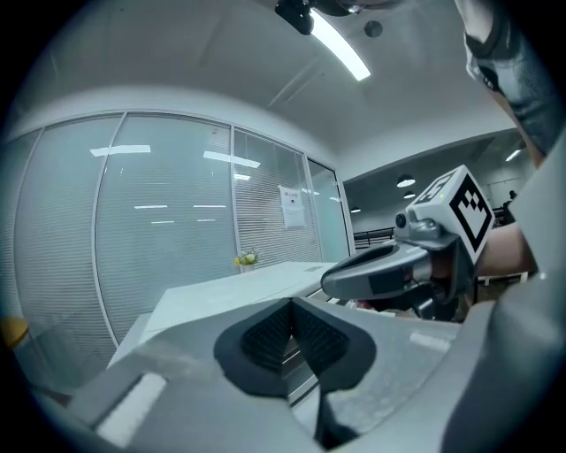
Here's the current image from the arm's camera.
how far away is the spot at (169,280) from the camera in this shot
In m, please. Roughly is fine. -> 0.71
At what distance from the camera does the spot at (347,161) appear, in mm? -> 2387
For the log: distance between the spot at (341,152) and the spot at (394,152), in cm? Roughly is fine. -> 105
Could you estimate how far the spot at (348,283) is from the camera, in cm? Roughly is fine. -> 10
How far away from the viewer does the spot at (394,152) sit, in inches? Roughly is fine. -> 67
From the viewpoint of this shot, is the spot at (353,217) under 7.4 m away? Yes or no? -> Yes.
